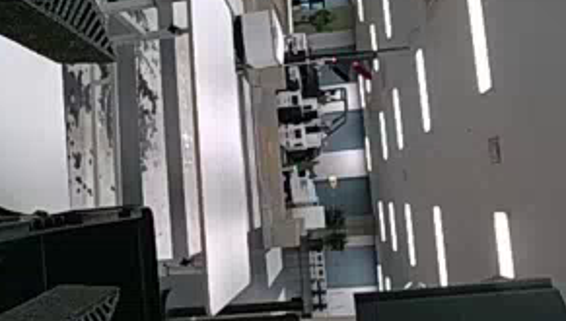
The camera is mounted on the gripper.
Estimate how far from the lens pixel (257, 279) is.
About 578.9cm
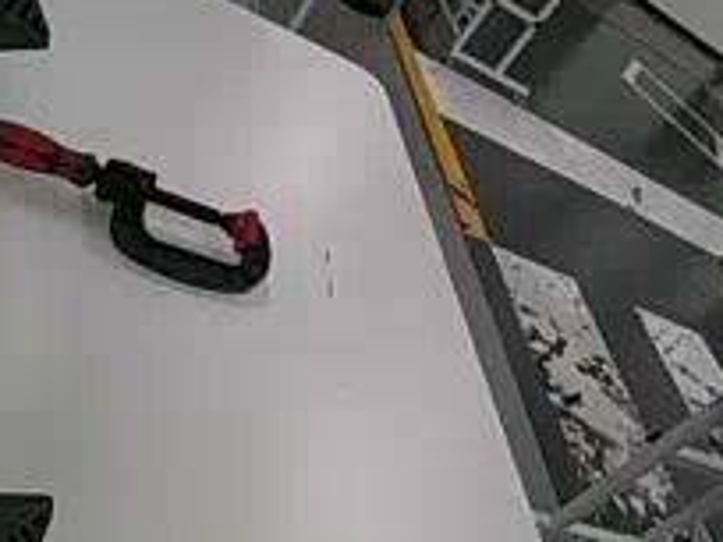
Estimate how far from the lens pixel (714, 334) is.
About 314.9cm
